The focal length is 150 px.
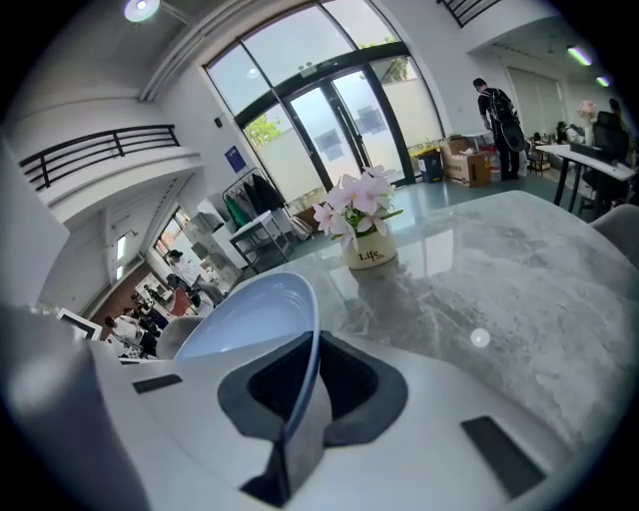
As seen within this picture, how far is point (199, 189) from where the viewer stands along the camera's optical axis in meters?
2.561

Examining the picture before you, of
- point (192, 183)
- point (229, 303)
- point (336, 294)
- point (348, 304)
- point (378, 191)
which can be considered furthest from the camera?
point (192, 183)

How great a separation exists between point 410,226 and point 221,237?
10.919 feet

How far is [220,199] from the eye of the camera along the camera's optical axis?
2671 mm

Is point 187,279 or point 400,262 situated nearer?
point 400,262

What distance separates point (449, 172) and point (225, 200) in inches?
160.65

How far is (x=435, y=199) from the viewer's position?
1.751m

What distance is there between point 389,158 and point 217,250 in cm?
403.0

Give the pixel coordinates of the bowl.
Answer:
(250,319)

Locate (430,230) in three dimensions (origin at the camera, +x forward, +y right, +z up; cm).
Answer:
(31.3, 26.7, 7.0)

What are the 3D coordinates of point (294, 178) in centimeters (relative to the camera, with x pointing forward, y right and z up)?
(270.2, -50.5, 157.5)

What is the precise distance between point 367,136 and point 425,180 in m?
1.315

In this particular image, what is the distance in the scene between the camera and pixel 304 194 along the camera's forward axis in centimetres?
285.7

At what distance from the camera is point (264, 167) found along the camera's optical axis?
2576 mm

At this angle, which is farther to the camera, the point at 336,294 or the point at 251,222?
the point at 251,222

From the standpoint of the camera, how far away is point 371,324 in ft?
0.718

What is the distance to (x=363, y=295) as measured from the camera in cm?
27.2

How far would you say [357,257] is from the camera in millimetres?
311
